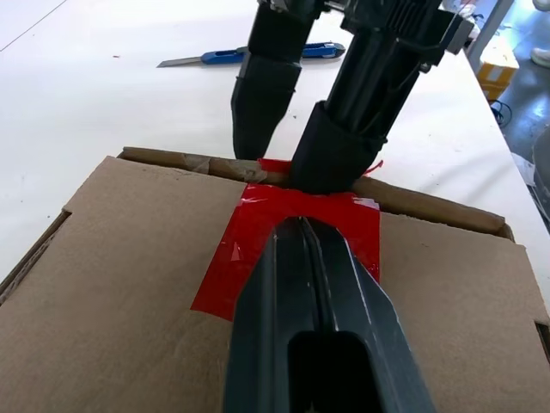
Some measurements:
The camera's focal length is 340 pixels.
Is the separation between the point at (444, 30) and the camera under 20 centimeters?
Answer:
yes
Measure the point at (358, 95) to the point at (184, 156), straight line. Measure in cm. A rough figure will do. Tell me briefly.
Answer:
The distance separating the point at (358, 95) and the point at (184, 156) is roughly 6 centimeters.
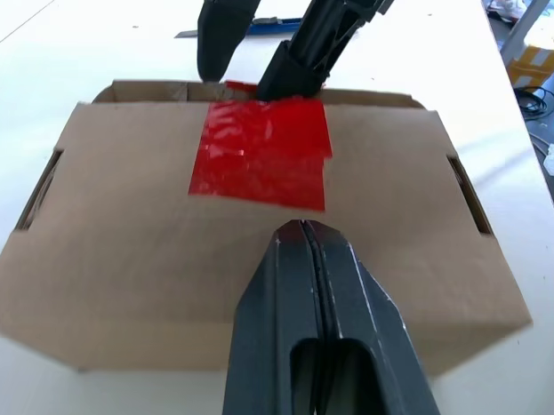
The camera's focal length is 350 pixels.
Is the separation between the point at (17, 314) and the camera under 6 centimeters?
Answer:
no
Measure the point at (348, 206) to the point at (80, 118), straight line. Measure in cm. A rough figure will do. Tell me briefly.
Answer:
The distance separating the point at (348, 206) and the point at (80, 118) is roughly 11 centimeters.
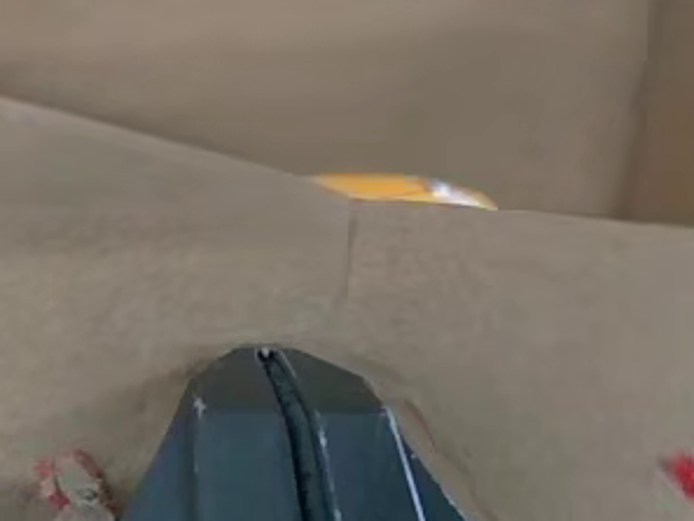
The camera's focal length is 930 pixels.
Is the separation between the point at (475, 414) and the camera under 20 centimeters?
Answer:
yes
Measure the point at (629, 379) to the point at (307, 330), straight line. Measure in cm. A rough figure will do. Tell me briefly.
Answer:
The distance separating the point at (629, 379) and the point at (307, 330) is roughly 4 centimeters.
